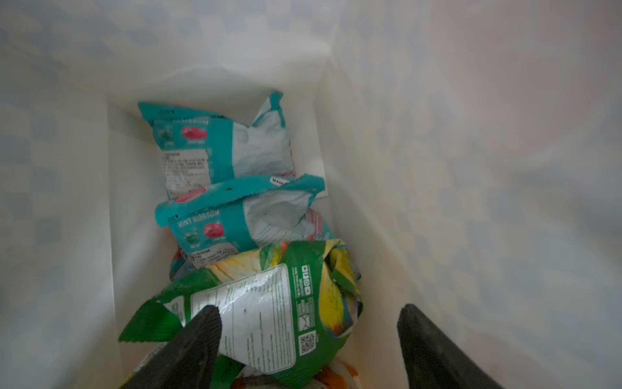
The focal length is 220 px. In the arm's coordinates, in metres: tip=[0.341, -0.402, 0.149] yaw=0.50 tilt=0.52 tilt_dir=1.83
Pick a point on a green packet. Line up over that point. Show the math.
Green packet: at (283, 290)
Where the gripper would land: (297, 284)
Offset right in the picture: about -0.009 m
Offset up in the picture: about -0.002 m
Picture right, in the arm's axes = (cos(yaw), sin(yaw)) = (cos(0.50), sin(0.50)) = (0.878, 0.479)
Picture up, in the arm's axes = (-sin(yaw), cos(yaw)) = (-0.479, 0.878)
Move = offset right * picture right + offset up * picture up = -0.009 * (0.878, 0.479) + (-0.002) * (-0.479, 0.878) = (-0.007, -0.006) m
Target = tip + move = (0.341, -0.402) + (-0.007, -0.006) = (0.334, -0.408) m
Distance to move = sqrt((-0.007)^2 + (-0.006)^2) = 0.009 m
Already lined up (within 0.02 m)? 0.009 < 0.02, so yes
